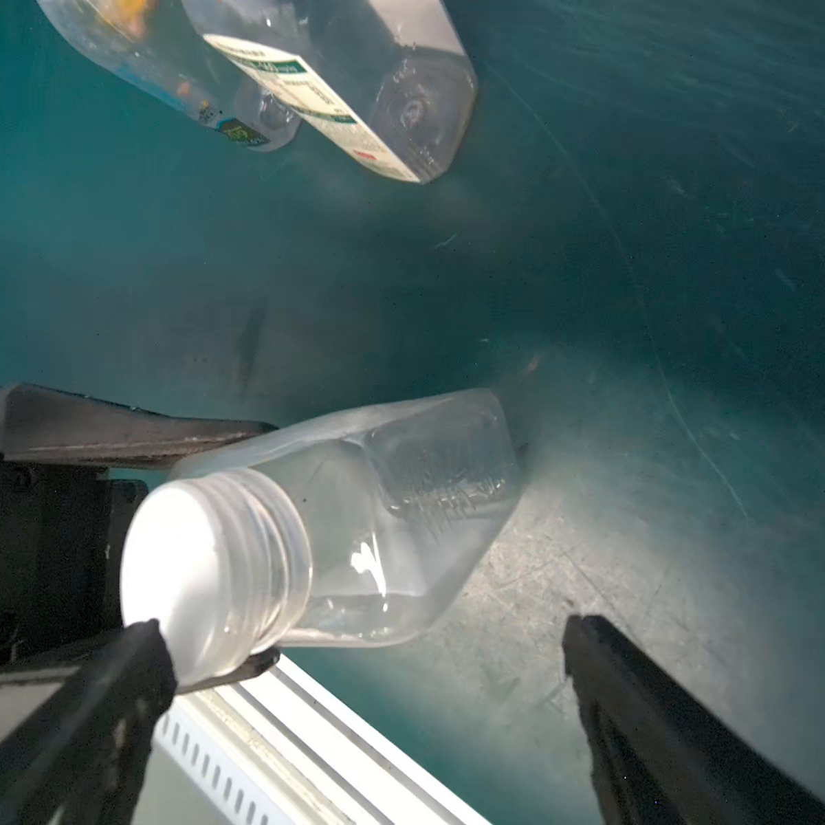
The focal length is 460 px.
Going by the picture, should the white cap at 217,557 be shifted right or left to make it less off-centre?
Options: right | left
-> right
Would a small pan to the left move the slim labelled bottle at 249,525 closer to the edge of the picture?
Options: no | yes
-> no
